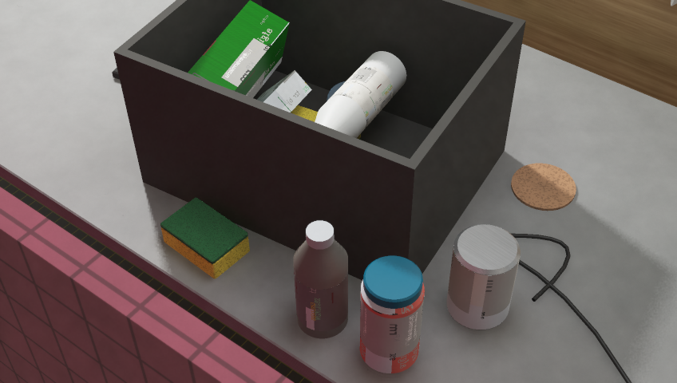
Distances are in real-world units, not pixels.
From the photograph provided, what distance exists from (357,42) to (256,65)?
0.564ft

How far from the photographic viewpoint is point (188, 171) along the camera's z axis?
1183mm

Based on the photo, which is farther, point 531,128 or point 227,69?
point 531,128

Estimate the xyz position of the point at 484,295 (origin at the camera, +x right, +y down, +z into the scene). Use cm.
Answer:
(16.2, 11.6, 103.4)

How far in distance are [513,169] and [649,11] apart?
0.342 metres

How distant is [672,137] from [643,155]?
62 mm

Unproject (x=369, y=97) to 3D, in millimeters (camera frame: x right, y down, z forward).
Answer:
(39, -120, 1192)

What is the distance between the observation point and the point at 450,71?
123.9 centimetres

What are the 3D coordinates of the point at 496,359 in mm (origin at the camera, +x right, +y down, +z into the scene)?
(180, 191, 1058)

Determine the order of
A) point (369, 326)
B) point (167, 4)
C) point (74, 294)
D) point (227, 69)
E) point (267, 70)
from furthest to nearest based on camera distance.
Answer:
point (167, 4) → point (267, 70) → point (227, 69) → point (369, 326) → point (74, 294)

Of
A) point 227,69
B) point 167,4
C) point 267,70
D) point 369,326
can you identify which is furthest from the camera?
point 167,4

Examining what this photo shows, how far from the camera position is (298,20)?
52.16 inches

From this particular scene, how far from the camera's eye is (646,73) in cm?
144.7

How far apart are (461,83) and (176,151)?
1.271ft

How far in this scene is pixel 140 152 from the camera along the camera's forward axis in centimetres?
121.4

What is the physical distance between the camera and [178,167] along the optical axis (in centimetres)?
119.1

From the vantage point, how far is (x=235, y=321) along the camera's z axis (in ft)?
3.625

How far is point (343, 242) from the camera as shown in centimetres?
110.8

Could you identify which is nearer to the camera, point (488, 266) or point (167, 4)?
point (488, 266)

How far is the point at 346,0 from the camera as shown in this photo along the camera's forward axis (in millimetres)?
1254

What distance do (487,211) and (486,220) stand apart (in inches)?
0.62

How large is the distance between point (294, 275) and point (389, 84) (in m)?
0.327
